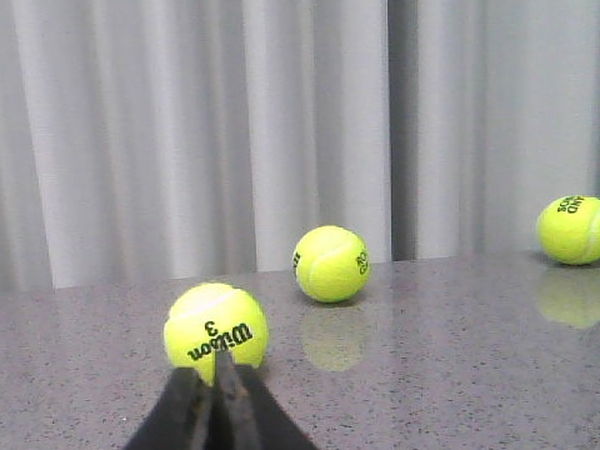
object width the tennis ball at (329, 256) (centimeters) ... 6.2
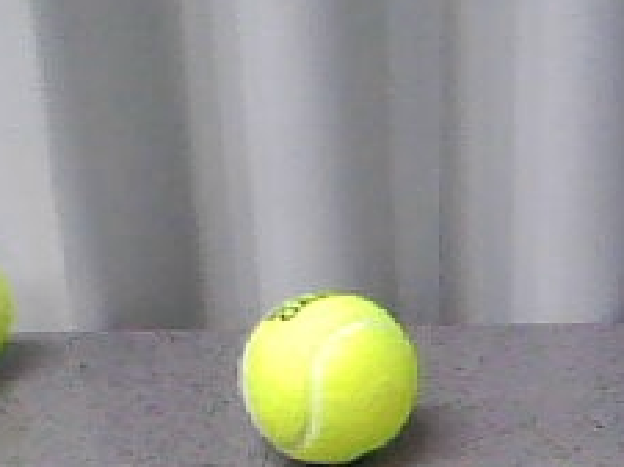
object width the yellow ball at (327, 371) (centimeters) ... 6.8
